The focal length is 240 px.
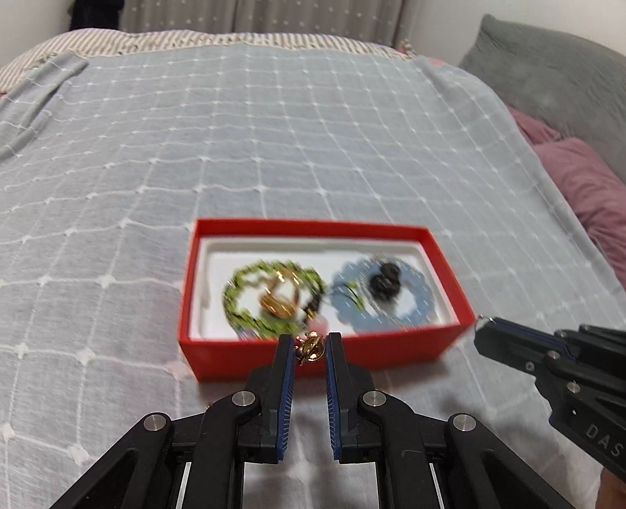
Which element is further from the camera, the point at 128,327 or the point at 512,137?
the point at 512,137

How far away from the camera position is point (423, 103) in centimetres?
61.2

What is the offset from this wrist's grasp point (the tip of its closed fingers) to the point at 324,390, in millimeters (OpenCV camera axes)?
(8, 47, 40)

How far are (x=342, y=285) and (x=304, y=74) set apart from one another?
1.965 ft

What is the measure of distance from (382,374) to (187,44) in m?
0.864

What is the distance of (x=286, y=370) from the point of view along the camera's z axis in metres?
0.092

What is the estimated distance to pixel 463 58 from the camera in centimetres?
113.8

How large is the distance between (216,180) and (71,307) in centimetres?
20.9

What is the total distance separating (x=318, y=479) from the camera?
0.419 ft

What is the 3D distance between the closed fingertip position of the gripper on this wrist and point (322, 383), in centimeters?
6.1

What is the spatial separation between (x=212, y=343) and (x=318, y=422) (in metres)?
0.082

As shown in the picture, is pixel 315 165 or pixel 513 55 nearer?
pixel 315 165

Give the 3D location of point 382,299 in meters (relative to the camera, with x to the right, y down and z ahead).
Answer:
(0.044, 0.023, 0.177)

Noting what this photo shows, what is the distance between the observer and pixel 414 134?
0.548 meters

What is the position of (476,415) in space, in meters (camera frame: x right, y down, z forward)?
(0.113, 0.106, 0.154)

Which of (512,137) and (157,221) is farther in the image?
(512,137)

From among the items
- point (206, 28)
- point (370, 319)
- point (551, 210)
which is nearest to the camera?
point (370, 319)

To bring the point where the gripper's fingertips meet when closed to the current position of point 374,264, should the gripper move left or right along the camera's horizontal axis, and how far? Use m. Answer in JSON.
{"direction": "right", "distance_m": 0.043}

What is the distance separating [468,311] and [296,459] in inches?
5.44

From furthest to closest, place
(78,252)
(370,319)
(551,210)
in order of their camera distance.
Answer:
(551,210) → (78,252) → (370,319)

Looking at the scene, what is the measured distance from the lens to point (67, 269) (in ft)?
0.607

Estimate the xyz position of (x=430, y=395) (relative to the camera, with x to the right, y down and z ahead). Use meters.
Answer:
(0.084, 0.094, 0.174)

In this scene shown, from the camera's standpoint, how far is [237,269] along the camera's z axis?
18.0 cm

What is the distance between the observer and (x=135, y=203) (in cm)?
25.8

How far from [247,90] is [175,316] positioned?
51.3 centimetres

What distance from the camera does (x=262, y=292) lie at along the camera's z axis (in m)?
0.172

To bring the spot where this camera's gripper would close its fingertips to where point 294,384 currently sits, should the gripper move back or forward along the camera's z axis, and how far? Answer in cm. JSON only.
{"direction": "forward", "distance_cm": 4.1}
